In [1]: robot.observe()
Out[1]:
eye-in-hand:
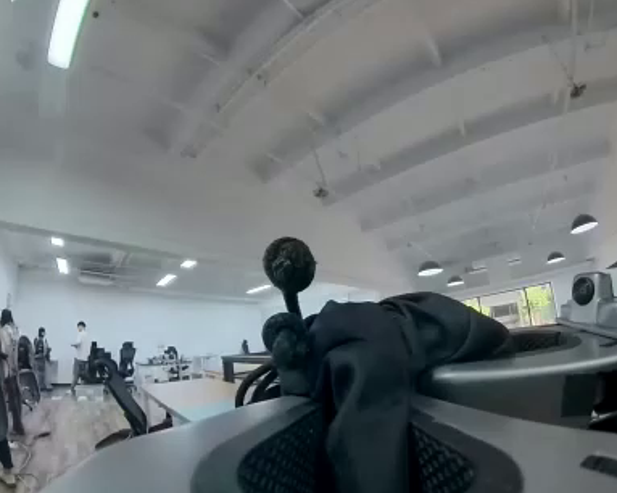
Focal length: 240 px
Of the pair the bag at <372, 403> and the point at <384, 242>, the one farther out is the point at <384, 242>.
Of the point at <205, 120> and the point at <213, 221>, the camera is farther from the point at <213, 221>.
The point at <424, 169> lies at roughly 4.07m from the camera.
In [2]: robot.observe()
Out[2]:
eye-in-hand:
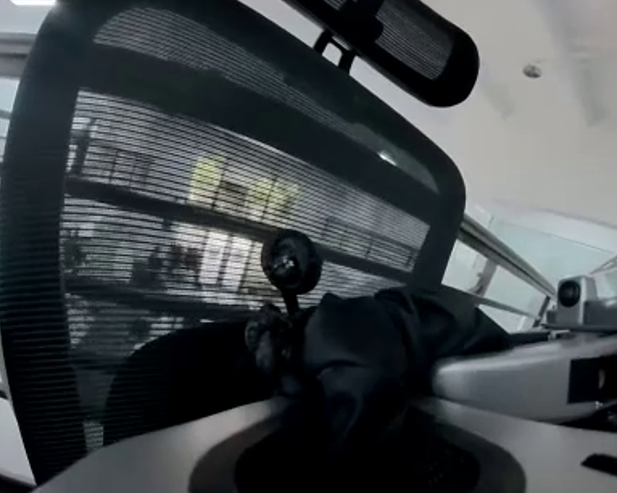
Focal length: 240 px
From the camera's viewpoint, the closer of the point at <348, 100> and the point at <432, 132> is the point at <348, 100>.
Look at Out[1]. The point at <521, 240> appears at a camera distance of 5.09m.
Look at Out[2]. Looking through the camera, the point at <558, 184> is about 2.54m away.
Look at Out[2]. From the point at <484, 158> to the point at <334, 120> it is 4.94m.
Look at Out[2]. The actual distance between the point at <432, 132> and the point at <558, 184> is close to 2.81m.
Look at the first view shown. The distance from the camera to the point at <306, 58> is 2.27m.
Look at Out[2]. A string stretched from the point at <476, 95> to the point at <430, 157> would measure 4.60m.
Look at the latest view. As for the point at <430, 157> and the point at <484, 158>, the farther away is the point at <484, 158>.
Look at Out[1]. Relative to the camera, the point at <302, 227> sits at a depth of 4.62m.
